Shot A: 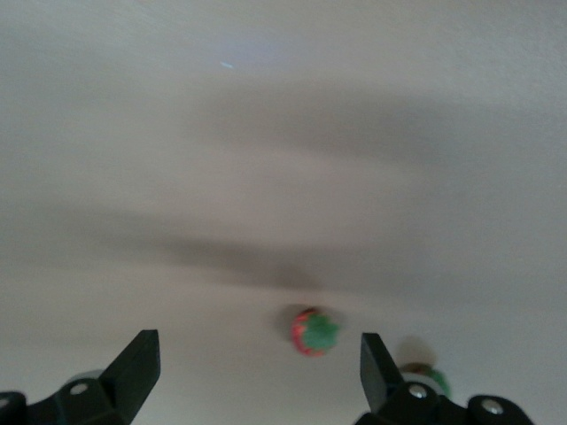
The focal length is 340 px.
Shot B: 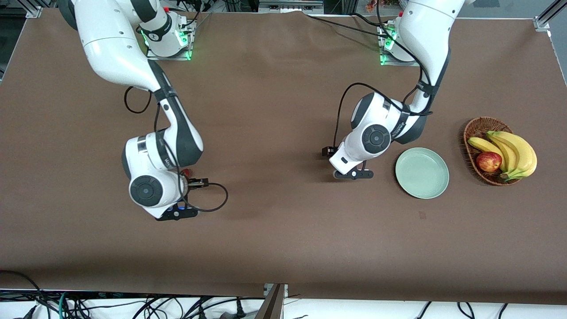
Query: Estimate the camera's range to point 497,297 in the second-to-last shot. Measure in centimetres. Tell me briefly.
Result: 25.7 centimetres, roughly.
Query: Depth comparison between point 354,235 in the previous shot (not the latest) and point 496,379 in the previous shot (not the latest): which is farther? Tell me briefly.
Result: The more distant is point 496,379 in the previous shot (not the latest).
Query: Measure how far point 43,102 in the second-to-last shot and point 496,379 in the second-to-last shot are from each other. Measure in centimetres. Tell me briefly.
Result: About 39.2 centimetres, straight-line.
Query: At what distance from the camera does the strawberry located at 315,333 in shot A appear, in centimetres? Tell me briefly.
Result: Roughly 23.1 centimetres from the viewpoint.
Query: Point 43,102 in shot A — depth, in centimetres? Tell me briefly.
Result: About 18.6 centimetres from the camera.
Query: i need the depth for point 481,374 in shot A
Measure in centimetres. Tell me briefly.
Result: Close to 29.1 centimetres.
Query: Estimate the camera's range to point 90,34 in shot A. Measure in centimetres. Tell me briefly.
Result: 17.4 centimetres from the camera.
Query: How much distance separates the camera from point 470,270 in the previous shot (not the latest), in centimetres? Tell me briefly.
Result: 24.5 centimetres.
